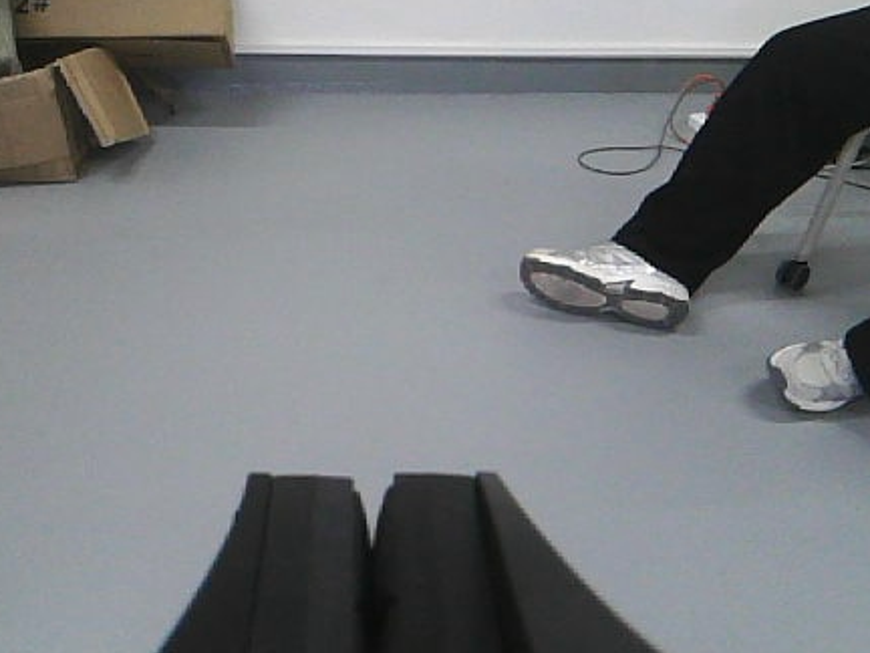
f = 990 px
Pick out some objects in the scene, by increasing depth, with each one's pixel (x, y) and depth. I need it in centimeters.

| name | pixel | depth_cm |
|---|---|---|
| white sneaker | [818, 375] | 155.3 |
| white sneaker | [601, 279] | 175.5 |

